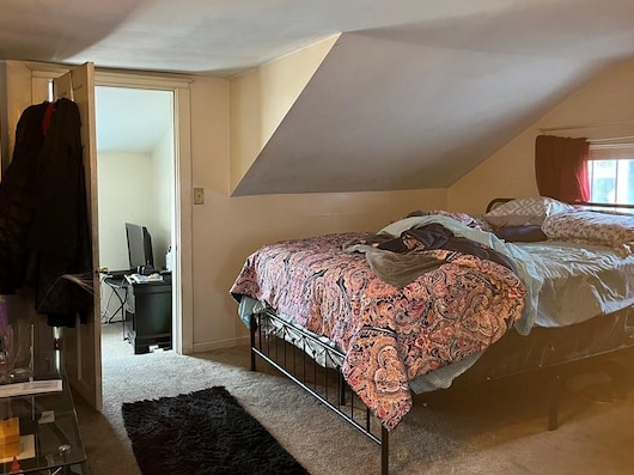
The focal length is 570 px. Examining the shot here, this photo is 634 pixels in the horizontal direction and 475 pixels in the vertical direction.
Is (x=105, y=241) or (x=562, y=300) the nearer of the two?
(x=562, y=300)

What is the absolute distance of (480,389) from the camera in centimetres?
332

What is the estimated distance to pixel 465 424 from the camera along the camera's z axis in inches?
119

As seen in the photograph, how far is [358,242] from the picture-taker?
135 inches

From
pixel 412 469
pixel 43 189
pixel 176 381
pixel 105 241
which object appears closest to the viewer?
pixel 412 469

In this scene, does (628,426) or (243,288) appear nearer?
(628,426)

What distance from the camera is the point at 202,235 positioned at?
4.23 metres

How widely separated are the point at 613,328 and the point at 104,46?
321 cm

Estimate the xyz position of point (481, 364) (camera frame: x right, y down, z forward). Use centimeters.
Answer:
(79, 61, 279)

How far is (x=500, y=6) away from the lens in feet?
8.44

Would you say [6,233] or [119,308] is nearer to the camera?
[6,233]

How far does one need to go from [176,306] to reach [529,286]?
255 centimetres

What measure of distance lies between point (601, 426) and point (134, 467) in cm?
232

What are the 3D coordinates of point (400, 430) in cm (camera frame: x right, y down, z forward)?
(42, 98, 294)

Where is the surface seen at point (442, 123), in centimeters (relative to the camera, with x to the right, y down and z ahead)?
(92, -84, 423)

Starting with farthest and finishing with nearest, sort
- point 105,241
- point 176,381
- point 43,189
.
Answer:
point 105,241 > point 176,381 > point 43,189

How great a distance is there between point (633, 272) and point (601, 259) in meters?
0.22

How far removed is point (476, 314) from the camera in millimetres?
2554

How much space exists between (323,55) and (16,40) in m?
1.62

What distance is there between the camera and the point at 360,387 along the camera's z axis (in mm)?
2377

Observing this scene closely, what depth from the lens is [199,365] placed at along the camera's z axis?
3950 millimetres

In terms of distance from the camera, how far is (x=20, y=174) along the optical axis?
3190mm

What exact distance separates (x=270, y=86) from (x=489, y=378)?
2.17 meters
